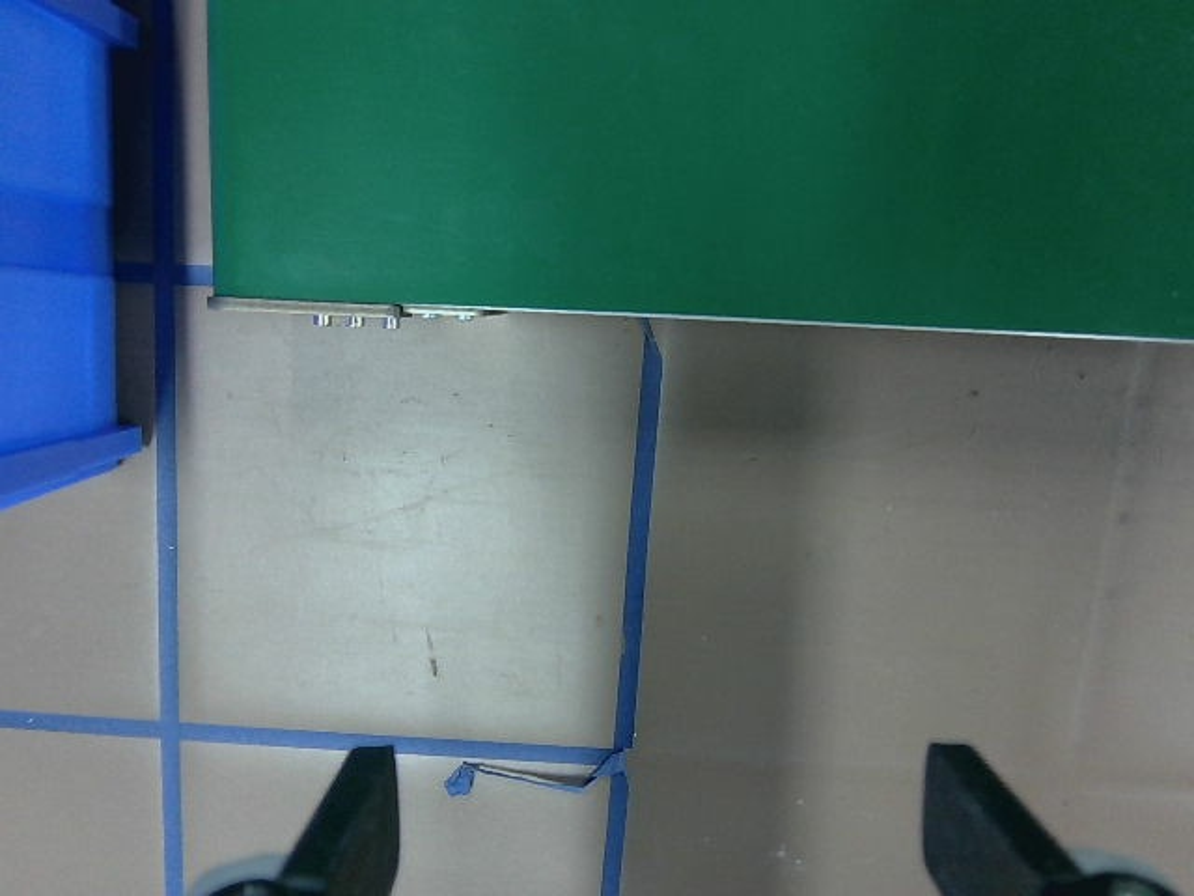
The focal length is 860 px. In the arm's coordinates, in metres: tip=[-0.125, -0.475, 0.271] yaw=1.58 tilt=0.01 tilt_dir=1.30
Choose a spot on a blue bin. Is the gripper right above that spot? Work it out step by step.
Blue bin: pixel (60, 434)
Spot straight below the gripper: (627, 501)
Error right in the picture ~ -0.251 m
Error up in the picture ~ 0.044 m
Picture right, in the arm's axes = (cos(yaw), sin(yaw)) = (cos(1.58), sin(1.58)) = (-0.009, 1.000)
Picture up, in the arm's axes = (-sin(yaw), cos(yaw)) = (-1.000, -0.009)
Move = error right * picture right + error up * picture up = -0.251 * (-0.009, 1.000) + 0.044 * (-1.000, -0.009) = (-0.042, -0.251) m
Goal = tip + move = (-0.125, -0.475) + (-0.042, -0.251) = (-0.167, -0.726) m
Length of the move = sqrt((-0.042)**2 + (-0.251)**2) = 0.254 m
Lined up (within 0.02 m)? 0.254 >= 0.02, so no
